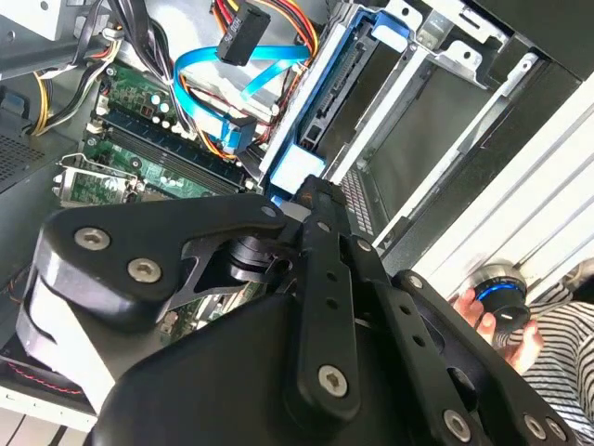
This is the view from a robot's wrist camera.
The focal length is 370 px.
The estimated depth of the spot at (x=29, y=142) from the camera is 323 mm.
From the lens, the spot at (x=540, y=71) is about 163 mm away.
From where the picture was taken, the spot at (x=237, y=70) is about 326 mm away.
